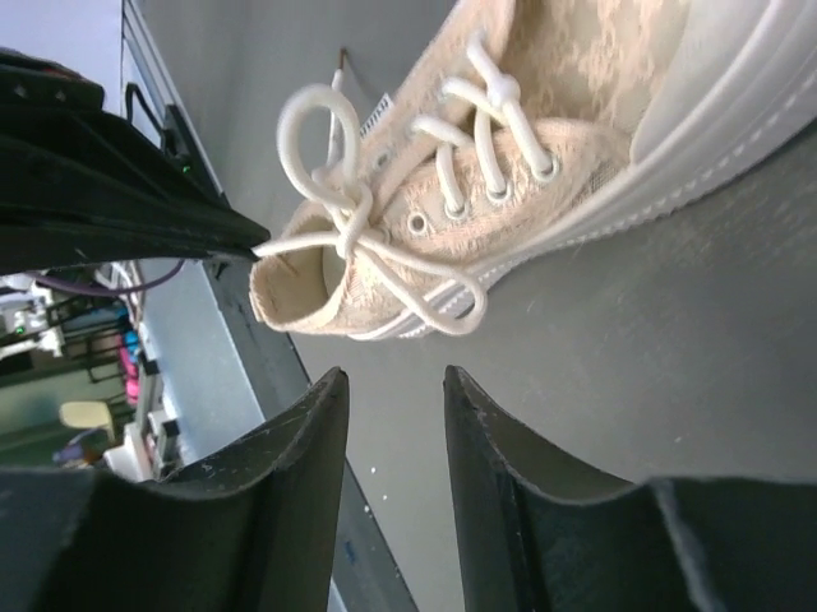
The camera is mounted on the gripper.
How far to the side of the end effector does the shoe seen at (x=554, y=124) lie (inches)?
Around 1.7 in to the right.

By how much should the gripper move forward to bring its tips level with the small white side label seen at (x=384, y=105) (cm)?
Roughly 9.8 cm ahead of the tips.

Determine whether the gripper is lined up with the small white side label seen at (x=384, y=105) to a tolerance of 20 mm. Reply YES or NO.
NO

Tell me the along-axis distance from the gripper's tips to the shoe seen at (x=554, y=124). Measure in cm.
4.7 cm in the pointing direction.

